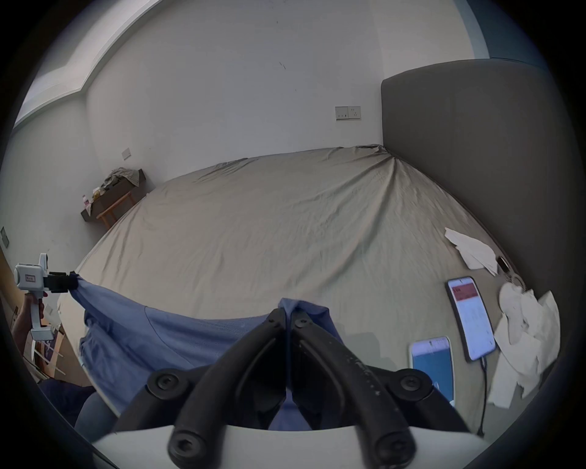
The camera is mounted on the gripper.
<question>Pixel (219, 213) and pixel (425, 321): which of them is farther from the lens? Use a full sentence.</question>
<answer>For pixel (219, 213) versus pixel (425, 321), the deeper object is pixel (219, 213).</answer>
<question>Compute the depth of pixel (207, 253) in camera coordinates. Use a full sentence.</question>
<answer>The depth at pixel (207, 253) is 16.3 inches.</answer>
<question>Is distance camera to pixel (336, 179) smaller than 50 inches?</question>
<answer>Yep</answer>
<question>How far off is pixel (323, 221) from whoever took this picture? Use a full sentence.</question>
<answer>As far as I can tell, pixel (323, 221) is 17.3 inches from the camera.</answer>
